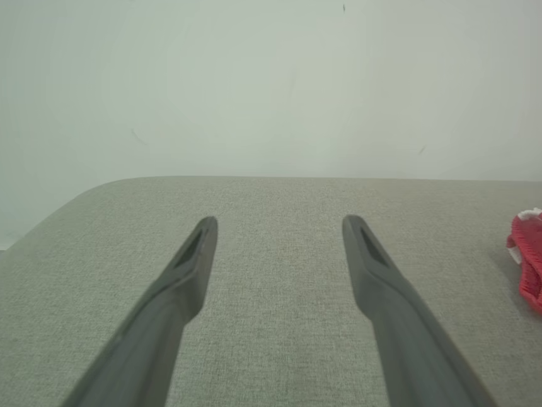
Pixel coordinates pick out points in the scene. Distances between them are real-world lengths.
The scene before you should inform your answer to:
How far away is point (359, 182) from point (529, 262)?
0.837 ft

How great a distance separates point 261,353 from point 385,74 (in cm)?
55.3

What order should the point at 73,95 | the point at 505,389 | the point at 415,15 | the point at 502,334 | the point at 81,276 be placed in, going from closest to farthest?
the point at 505,389 < the point at 502,334 < the point at 81,276 < the point at 415,15 < the point at 73,95

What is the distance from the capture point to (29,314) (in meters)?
0.252

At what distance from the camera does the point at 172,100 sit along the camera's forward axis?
0.614m

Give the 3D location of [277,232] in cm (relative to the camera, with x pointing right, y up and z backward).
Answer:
(0.7, -3.1, -33.2)

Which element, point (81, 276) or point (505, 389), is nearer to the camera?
point (505, 389)

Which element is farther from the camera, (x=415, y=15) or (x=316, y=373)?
(x=415, y=15)

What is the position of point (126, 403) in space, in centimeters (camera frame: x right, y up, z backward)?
(-2.6, -3.6, -5.3)

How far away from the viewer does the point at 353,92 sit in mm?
595

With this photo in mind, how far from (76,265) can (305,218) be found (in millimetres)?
246

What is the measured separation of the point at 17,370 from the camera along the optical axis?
8.16 inches

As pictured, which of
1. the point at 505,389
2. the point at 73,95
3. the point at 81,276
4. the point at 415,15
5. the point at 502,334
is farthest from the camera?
the point at 73,95

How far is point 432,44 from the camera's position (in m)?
0.553

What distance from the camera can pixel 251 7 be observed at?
1.779 ft

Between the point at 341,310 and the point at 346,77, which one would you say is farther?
the point at 346,77

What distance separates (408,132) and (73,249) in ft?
1.994

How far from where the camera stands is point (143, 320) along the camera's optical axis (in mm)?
68

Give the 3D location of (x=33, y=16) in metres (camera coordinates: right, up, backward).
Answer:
(-0.438, 0.345, -0.560)

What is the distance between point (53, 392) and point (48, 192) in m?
0.663

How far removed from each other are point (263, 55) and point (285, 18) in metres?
0.072

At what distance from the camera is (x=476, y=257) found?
0.291m

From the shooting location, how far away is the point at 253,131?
2.083 feet
